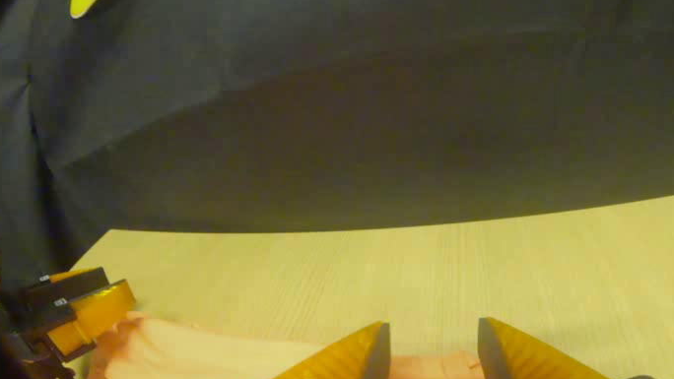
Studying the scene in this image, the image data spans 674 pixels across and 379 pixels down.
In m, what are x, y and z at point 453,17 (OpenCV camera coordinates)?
(0.074, -0.142, 0.184)

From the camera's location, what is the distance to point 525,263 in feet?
0.692

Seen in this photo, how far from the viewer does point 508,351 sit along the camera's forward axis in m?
0.098

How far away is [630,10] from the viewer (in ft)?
0.401

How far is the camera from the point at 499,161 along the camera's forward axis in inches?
9.30

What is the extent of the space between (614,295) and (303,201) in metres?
0.293

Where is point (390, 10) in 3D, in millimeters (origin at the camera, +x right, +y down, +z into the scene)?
(30, -150, 197)

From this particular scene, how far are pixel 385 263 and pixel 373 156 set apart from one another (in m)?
0.107

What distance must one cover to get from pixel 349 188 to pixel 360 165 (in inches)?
1.19

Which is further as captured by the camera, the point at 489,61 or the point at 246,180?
the point at 246,180

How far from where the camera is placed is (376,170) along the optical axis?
0.278 m

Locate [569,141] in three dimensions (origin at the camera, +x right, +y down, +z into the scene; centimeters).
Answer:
(18.6, -4.6, 20.4)

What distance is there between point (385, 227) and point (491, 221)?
0.105 m

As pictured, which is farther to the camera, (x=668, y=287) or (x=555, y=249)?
(x=555, y=249)

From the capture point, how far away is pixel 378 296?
0.236 meters

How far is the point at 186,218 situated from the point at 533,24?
18.28 inches

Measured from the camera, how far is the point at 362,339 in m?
0.130

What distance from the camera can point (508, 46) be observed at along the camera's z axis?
18.2 cm

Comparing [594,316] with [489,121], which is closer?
[594,316]

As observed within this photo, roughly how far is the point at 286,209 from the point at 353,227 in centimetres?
7.6

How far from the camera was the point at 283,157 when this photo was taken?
0.983 ft
